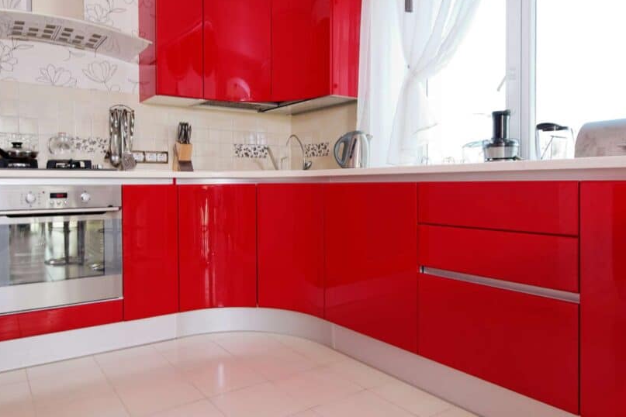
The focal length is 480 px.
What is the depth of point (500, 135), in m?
1.905
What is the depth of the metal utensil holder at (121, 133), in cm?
276.8
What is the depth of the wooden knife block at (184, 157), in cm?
291.0
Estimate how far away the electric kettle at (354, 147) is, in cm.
253.7
